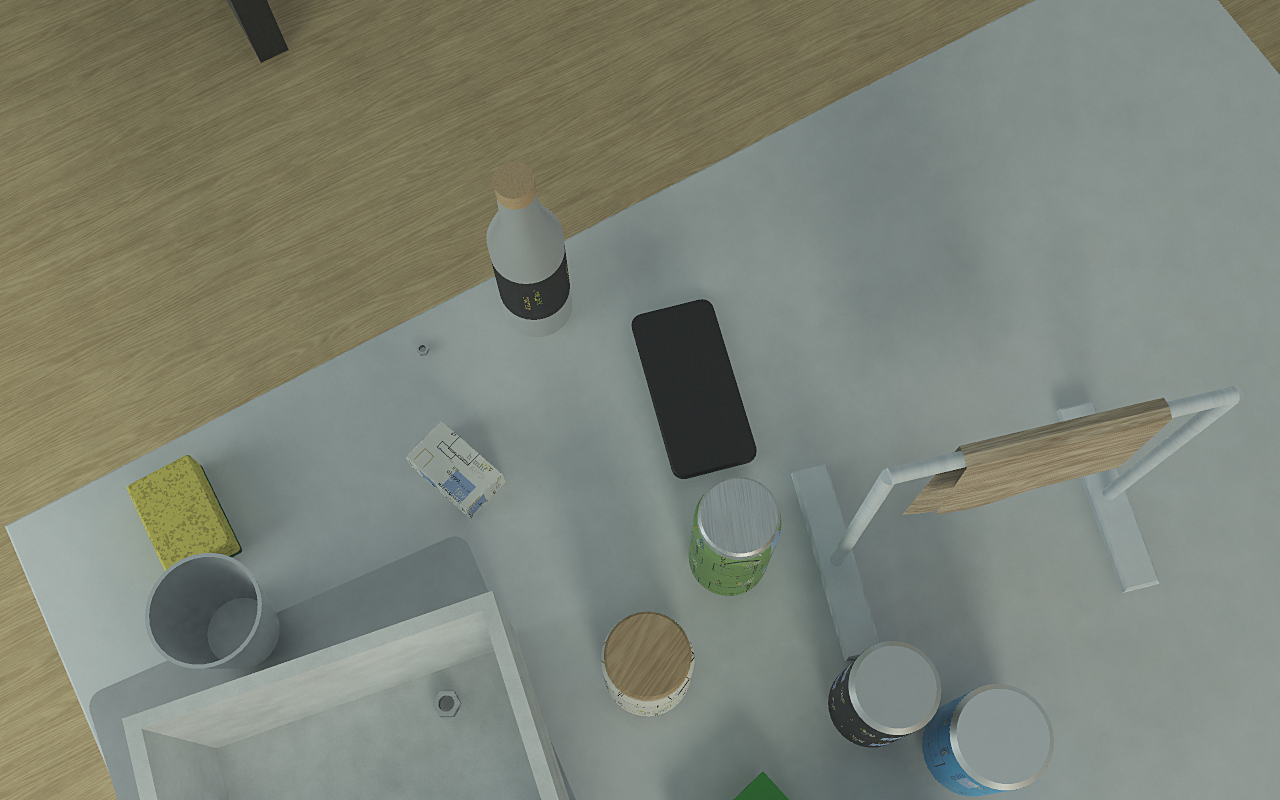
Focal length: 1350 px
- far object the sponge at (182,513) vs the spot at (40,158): The spot at (40,158).
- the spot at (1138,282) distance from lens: 46.8in.
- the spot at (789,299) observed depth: 46.6in.
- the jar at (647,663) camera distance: 38.8in.
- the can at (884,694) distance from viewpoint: 37.6in.
